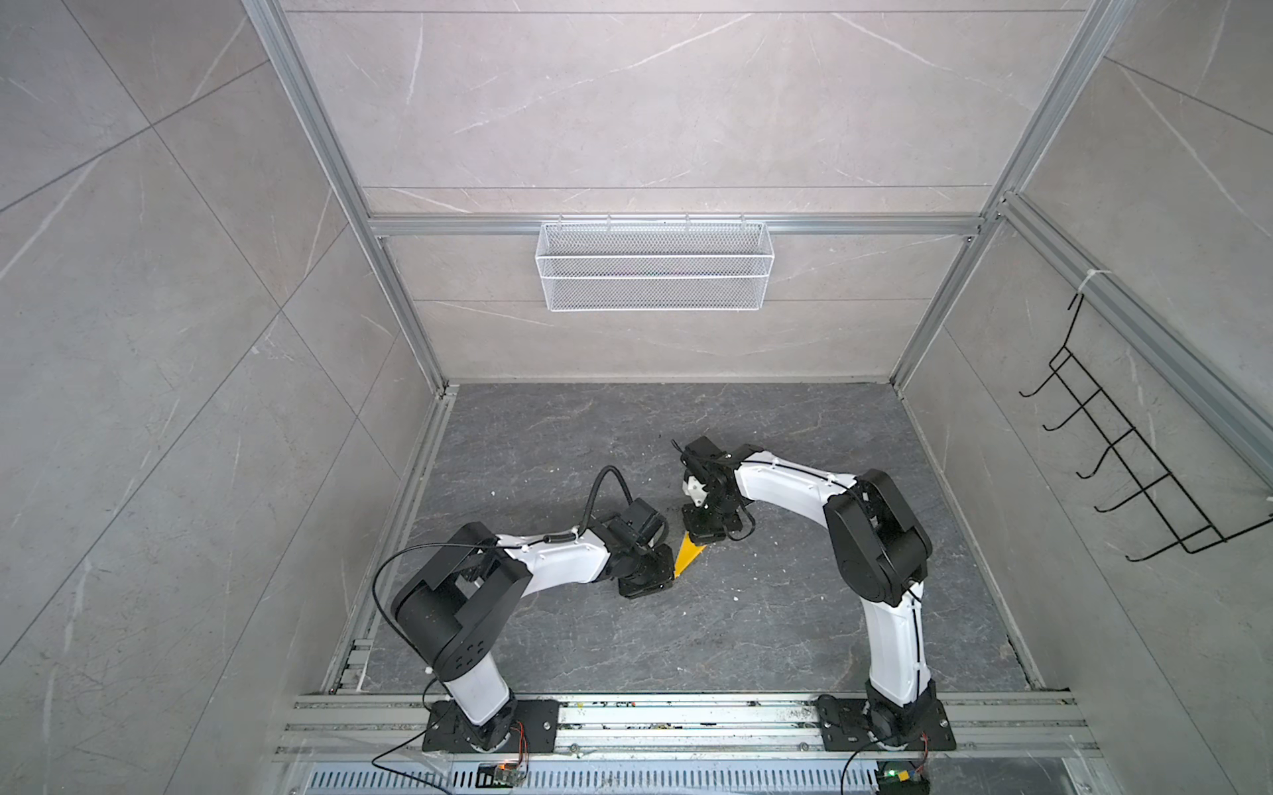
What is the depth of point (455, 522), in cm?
98.3
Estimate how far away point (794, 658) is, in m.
0.819
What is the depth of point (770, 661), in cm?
81.5
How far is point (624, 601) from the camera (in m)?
0.878
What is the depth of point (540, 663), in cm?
81.1
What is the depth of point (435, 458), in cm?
109.1
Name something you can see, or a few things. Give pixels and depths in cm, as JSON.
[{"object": "aluminium corner frame post", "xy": [445, 393], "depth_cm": 124.9}, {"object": "aluminium front rail", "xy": [386, 727], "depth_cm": 76.1}]
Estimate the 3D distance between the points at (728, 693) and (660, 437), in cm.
54.0
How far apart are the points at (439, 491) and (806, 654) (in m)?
0.786
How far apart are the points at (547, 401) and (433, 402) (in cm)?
32.2
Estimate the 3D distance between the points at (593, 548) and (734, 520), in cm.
34.2
